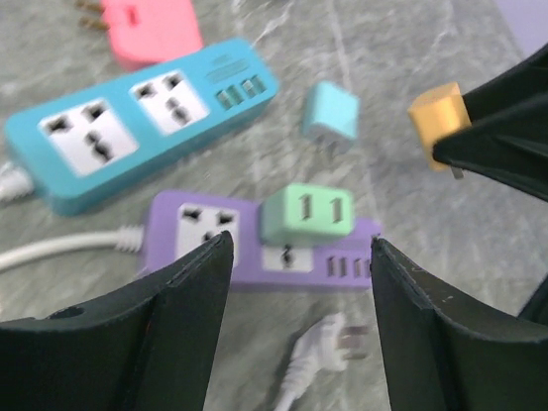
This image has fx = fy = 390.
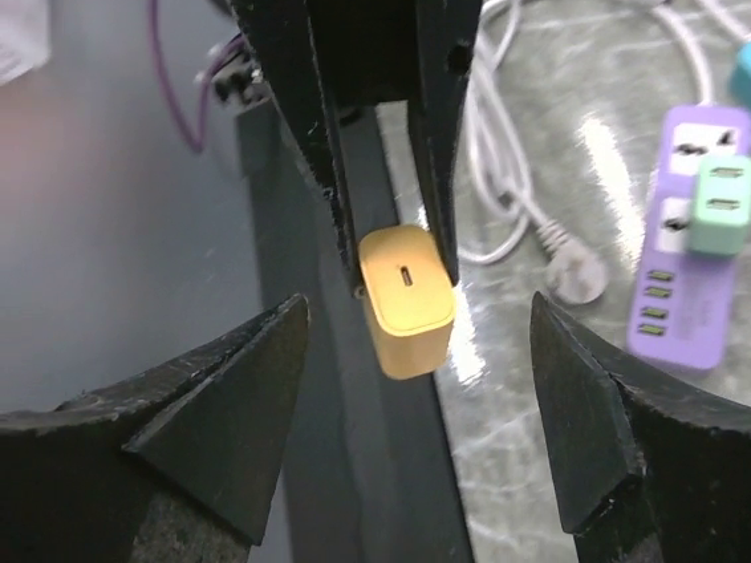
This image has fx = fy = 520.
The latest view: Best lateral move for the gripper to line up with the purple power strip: right.
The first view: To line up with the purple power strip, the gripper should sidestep left.
